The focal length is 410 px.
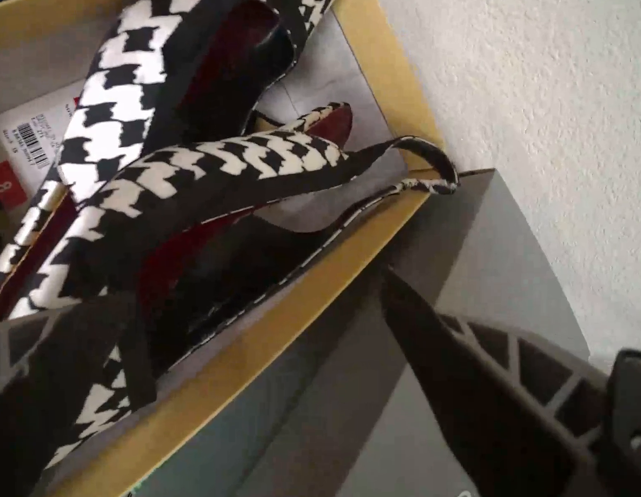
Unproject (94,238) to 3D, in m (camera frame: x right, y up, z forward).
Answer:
(-0.064, 0.002, 0.107)

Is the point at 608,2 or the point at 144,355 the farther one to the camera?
the point at 608,2

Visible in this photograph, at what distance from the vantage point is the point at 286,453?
0.554 feet

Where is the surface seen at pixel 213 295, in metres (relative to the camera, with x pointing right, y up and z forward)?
(-0.048, -0.022, 0.183)

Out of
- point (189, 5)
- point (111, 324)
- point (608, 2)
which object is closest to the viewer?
point (111, 324)

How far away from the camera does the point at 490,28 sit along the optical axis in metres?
0.24

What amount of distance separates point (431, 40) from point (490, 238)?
15.2 centimetres

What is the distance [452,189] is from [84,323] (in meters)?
0.19

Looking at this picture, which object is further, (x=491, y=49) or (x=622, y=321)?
(x=622, y=321)

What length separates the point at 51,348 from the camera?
0.07 metres

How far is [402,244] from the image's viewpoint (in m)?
0.22

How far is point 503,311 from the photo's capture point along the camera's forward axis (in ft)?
0.72

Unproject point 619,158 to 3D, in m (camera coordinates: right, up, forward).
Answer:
(0.190, 0.052, 0.246)

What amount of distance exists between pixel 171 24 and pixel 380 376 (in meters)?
0.16

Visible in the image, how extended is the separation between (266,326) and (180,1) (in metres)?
0.13

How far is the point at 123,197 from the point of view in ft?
0.38

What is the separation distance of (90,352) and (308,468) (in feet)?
0.34

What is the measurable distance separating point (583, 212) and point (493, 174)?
0.370 ft

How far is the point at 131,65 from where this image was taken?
123 mm

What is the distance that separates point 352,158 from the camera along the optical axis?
0.20 metres

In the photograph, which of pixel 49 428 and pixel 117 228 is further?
pixel 117 228

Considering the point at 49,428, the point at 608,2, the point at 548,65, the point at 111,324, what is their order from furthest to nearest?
the point at 548,65 > the point at 608,2 > the point at 111,324 > the point at 49,428

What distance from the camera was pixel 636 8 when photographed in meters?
0.18
